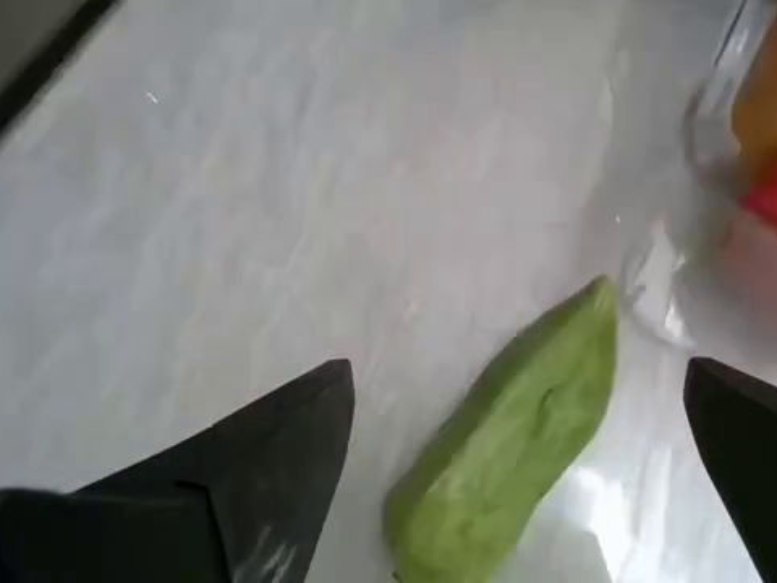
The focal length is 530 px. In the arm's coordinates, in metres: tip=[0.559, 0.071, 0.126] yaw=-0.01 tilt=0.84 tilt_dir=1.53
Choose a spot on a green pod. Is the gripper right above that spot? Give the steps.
Green pod: at (502, 451)
Going straight down, the gripper lands at: (486, 461)
Error right in the picture ≈ 0.007 m
Error up in the picture ≈ 0.004 m
Picture right, in the arm's axes = (cos(yaw), sin(yaw)) = (cos(-0.01), sin(-0.01)) = (1.000, -0.010)
Picture up, in the arm's axes = (-sin(yaw), cos(yaw)) = (0.010, 1.000)
Move = error right × picture right + error up × picture up = 0.007 × (1.000, -0.010) + 0.004 × (0.010, 1.000) = (0.007, 0.004) m
New position = tip + move = (0.559, 0.071) + (0.007, 0.004) = (0.566, 0.075) m
Distance to move = √(0.007² + 0.004²) = 0.008 m
Lined up (within 0.02 m)? 0.008 < 0.02, so yes
